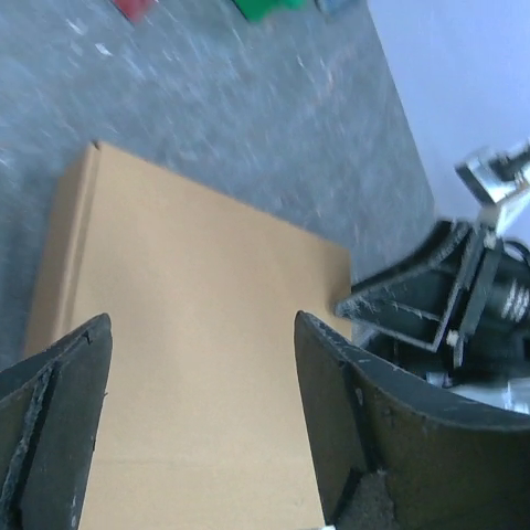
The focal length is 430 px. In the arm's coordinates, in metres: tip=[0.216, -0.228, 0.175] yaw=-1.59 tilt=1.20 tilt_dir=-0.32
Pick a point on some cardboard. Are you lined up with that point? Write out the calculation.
Cardboard: at (202, 278)
Going straight down, the gripper lands at: (46, 343)
Gap right in the picture ~ 0.079 m
Gap up in the picture ~ 0.042 m
Picture right, in the arm's axes = (cos(yaw), sin(yaw)) = (cos(-1.59), sin(-1.59)) = (-0.019, -1.000)
Picture up, in the arm's axes = (-sin(yaw), cos(yaw)) = (1.000, -0.019)
Move = gap right * picture right + gap up * picture up = 0.079 * (-0.019, -1.000) + 0.042 * (1.000, -0.019) = (0.040, -0.080) m
New position = tip + move = (0.216, -0.228) + (0.040, -0.080) = (0.256, -0.308) m
Distance to move = sqrt(0.040**2 + (-0.080)**2) = 0.089 m
Lined up (within 0.02 m)? 0.089 >= 0.02, so no
